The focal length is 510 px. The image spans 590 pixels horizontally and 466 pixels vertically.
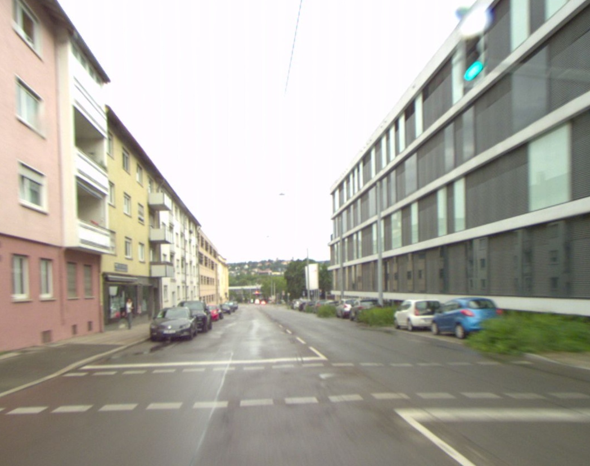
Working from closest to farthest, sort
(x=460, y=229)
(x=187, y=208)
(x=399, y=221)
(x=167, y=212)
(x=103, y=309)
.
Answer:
(x=103, y=309)
(x=460, y=229)
(x=399, y=221)
(x=167, y=212)
(x=187, y=208)

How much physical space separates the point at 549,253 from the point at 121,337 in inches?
724

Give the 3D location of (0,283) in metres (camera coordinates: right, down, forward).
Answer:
(-8.82, 1.51, 14.52)

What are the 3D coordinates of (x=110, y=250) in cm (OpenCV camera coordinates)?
(-899, 88, 2412)

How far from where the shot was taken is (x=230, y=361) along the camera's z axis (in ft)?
45.0

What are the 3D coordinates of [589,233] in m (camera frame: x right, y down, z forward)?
(10.32, 0.13, 19.36)

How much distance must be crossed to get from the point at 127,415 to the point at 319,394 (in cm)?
336

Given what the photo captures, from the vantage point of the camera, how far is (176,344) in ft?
66.9

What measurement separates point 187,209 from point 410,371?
51096 millimetres

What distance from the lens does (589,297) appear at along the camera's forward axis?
1906 cm

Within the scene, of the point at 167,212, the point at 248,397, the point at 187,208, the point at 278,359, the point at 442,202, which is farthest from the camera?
the point at 187,208

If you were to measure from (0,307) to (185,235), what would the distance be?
44.6 m

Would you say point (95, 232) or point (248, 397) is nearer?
point (248, 397)

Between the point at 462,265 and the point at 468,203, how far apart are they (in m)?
3.45

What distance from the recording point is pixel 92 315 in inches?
903

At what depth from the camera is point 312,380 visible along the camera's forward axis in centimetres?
1027

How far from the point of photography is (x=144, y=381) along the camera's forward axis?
10719 mm

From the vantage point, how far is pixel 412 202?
1521 inches

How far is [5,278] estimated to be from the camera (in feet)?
48.7

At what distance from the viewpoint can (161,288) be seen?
41.1 meters

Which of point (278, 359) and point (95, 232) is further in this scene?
point (95, 232)

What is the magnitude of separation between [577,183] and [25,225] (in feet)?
64.0

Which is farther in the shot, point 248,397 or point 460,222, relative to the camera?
point 460,222
